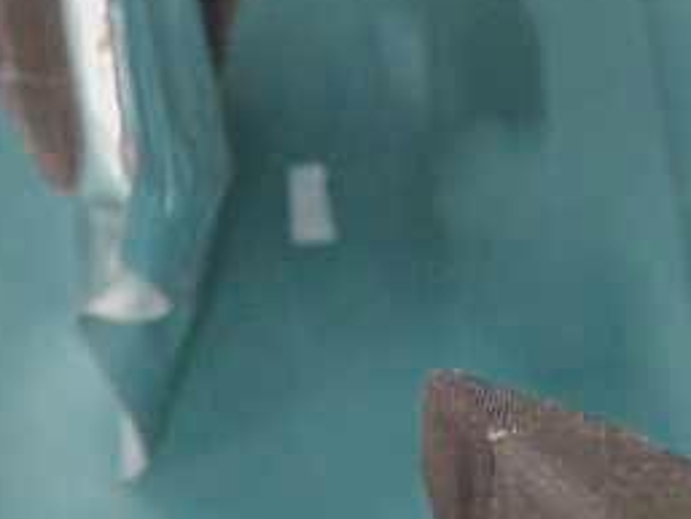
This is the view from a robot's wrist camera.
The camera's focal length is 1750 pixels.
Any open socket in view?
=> No.
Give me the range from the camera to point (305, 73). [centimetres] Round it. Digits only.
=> 41
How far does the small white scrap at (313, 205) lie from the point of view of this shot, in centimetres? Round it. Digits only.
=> 40
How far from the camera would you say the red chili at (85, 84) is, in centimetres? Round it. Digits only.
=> Red chili not visible.
